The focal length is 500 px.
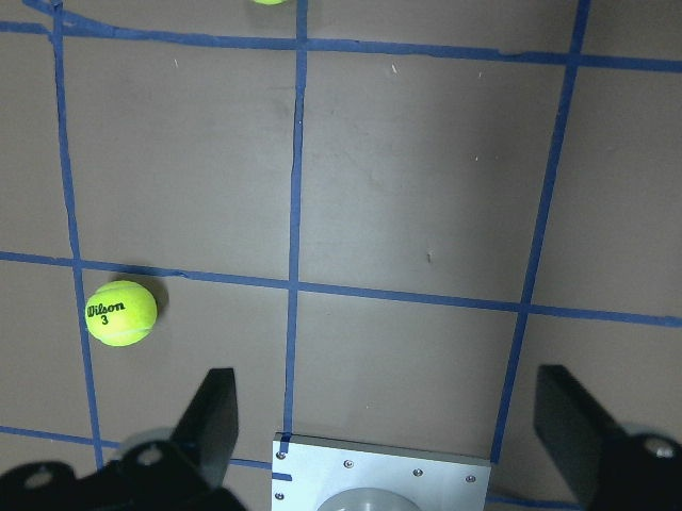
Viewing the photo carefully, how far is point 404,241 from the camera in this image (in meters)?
0.496

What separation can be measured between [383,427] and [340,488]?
9.4 cm

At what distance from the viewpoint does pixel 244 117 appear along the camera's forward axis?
474mm

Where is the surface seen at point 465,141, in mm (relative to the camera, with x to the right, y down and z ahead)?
(107, -104, 461)

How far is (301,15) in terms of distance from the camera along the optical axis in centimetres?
44.1

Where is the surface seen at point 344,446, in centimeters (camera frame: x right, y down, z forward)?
(-0.6, 22.2, 57.3)

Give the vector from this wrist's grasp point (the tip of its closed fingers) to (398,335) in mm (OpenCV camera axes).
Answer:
(40, 49, 370)

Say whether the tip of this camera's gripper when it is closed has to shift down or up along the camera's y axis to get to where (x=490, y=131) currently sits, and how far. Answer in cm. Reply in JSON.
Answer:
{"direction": "up", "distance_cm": 15.1}

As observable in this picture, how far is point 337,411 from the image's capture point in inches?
22.33

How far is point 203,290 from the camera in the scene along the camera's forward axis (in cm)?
53.6

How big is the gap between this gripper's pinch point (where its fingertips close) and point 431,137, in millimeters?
343

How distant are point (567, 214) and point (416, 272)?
154 mm

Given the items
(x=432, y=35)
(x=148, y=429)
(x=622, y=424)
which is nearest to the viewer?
(x=432, y=35)

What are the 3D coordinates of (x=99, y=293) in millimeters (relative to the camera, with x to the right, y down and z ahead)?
(-249, 39, 496)

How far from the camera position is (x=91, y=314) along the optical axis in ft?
1.597

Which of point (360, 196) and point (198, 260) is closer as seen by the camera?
point (360, 196)

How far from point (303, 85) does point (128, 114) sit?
0.175m

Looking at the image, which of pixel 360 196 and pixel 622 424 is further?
pixel 622 424

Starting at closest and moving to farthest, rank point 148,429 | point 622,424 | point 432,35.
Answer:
1. point 432,35
2. point 622,424
3. point 148,429

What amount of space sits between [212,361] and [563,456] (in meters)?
0.490

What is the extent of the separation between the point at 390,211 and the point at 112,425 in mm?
430

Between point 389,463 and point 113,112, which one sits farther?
point 389,463

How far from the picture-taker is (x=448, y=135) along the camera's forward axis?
461mm

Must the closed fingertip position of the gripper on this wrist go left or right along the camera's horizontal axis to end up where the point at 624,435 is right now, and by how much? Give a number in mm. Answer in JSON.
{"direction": "right", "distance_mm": 48}

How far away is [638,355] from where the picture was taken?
1.673 ft

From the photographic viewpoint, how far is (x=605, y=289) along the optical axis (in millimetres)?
492

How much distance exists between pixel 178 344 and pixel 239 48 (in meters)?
0.322
